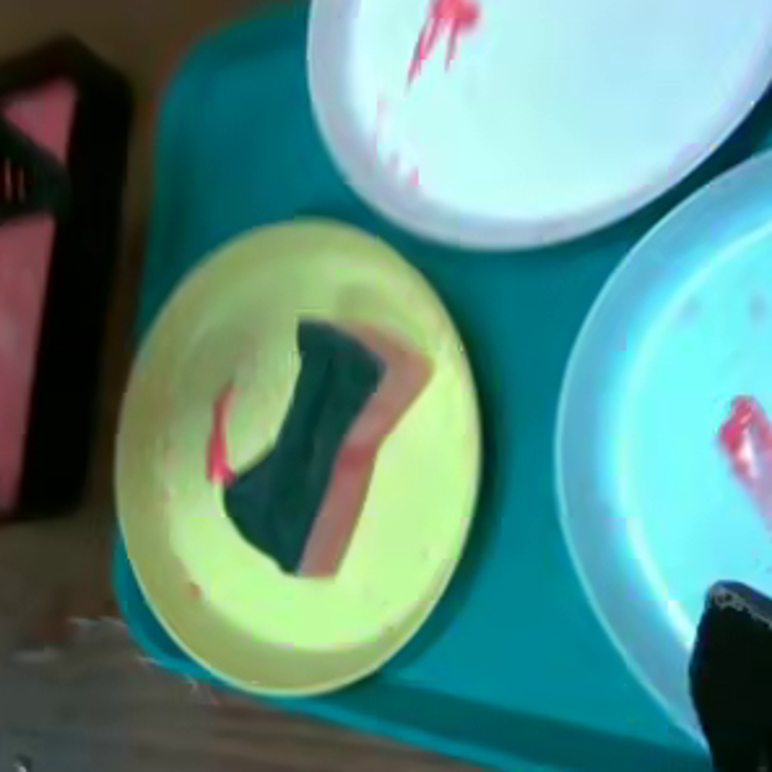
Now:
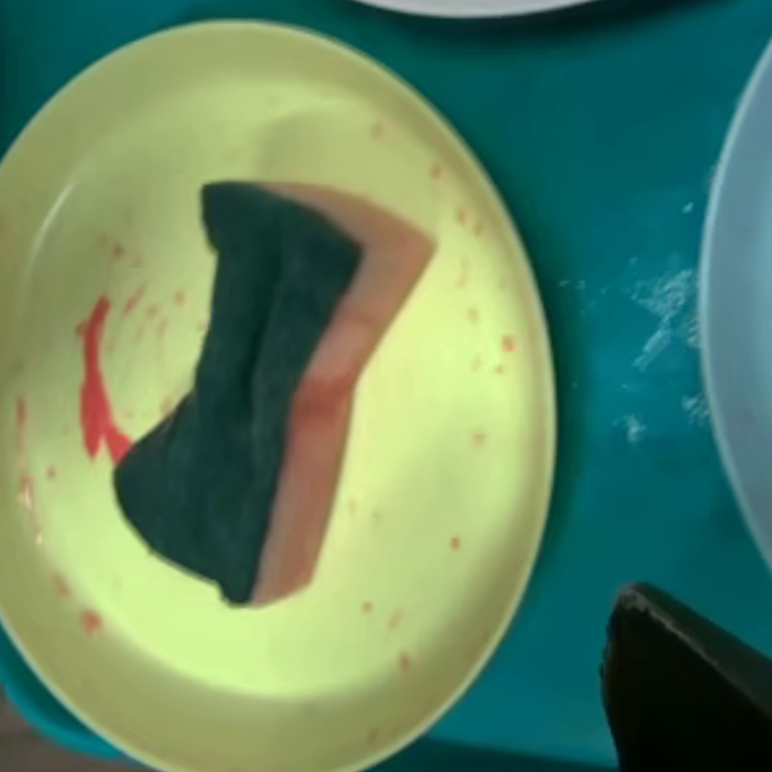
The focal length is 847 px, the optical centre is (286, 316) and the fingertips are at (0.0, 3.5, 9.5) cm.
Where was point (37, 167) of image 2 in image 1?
[199, 292]
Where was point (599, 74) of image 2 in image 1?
[534, 285]
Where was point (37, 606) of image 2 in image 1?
[162, 576]
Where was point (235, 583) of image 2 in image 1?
[288, 563]
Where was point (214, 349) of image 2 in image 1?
[292, 419]
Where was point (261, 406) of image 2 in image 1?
[317, 458]
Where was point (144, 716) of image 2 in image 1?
[219, 648]
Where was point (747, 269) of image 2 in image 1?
[588, 406]
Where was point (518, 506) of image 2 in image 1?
[459, 535]
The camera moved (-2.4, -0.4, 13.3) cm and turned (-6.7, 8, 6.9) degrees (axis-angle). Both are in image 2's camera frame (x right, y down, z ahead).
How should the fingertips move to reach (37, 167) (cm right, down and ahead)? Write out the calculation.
Match in image 1: (199, 292)
Lens distortion: small
Without the rotation = (199, 292) rotated by (6.7, -8, -6.9) degrees = (67, 209)
Disparity in y = 209 − 167 = 42 px
Pixels from centre = 209 − 316 = -107 px
Depth = (focal length × move down − pixels from centre × move ahead) ÷ disparity = (847 × (-0.4) − (-107) × 13.3) ÷ 42 = (-338.8 − (-1423.1)) ÷ 42 = 1084.3 ÷ 42 = 25.8 cm
Right of the camera = (x − centre x) × depth ÷ focal length = (37 − 286) × 25.8 ÷ 847 = -7.6 cm
Down from the camera = (y − centre y) × depth ÷ focal length = (167 − 316) × 25.8 ÷ 847 = -4.5 cm
Offset = (right, down, depth) − fingertips = (-7.6, -4.5, 25.8) − (0.0, 3.5, 9.5) = (-7.6, -8.0, 16.3) cm
Between the fingers? no
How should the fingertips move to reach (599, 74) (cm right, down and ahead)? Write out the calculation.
Match in image 1: (534, 285)
Lens distortion: small
Without the rotation = (534, 285) rotated by (6.7, -8, -6.9) degrees = (401, 165)
Disparity in x = 401 − 599 = -198 px
Pixels from centre = 401 − 286 = 115 px
Depth = (focal length × move right − pixels from centre × move ahead) ÷ disparity = (847 × (-2.4) − 115 × 13.3) ÷ (-198) = (-2032.8 − 1529.5) ÷ (-198) = -3562.3 ÷ (-198) = 18.0 cm
Right of the camera = (x − centre x) × depth ÷ focal length = (599 − 286) × 18.0 ÷ 847 = 6.7 cm
Down from the camera = (y − centre y) × depth ÷ focal length = (74 − 316) × 18.0 ÷ 847 = -5.1 cm
Offset = (right, down, depth) − fingertips = (6.7, -5.1, 18.0) − (0.0, 3.5, 9.5) = (6.7, -8.6, 8.5) cm
Between the fingers? no
